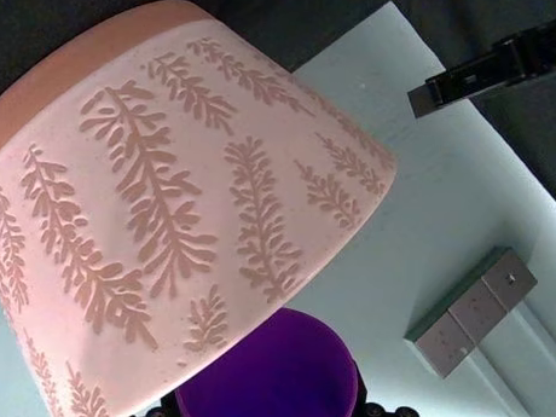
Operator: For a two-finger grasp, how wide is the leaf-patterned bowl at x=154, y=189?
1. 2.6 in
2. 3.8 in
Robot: 2
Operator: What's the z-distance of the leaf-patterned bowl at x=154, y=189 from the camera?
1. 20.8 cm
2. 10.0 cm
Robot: 2
